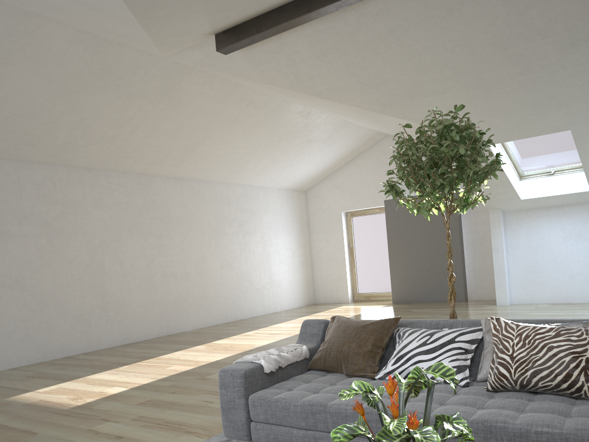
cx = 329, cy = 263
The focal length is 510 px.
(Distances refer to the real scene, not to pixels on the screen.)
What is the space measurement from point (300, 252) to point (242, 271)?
2.08 m

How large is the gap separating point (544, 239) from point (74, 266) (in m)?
7.59

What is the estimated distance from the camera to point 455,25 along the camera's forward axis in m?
5.14

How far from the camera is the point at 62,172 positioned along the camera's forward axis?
746cm

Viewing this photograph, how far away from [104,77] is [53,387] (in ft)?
11.8

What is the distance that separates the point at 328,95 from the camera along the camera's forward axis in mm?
6517

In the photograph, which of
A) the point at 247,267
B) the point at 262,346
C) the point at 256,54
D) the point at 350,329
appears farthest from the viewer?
the point at 247,267

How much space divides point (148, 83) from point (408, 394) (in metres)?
6.34

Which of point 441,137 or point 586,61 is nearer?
point 441,137

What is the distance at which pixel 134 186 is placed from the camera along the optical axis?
8453 mm

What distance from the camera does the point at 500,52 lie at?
5.43 m

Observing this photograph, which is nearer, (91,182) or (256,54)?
(256,54)

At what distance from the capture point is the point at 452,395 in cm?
247

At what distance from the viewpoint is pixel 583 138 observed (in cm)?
672

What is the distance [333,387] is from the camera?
108 inches

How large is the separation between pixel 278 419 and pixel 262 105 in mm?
6406

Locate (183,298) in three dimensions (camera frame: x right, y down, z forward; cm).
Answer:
(-263, 64, 916)

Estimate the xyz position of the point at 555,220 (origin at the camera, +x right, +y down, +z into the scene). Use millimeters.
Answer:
(3848, -726, 8689)

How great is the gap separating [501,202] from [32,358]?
25.0 ft

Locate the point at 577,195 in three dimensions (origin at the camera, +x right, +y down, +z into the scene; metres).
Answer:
(4.00, -1.09, 8.23)

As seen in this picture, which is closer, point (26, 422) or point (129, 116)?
point (26, 422)

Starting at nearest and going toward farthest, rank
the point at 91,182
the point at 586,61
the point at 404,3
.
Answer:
1. the point at 404,3
2. the point at 586,61
3. the point at 91,182

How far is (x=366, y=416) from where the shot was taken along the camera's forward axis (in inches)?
92.2
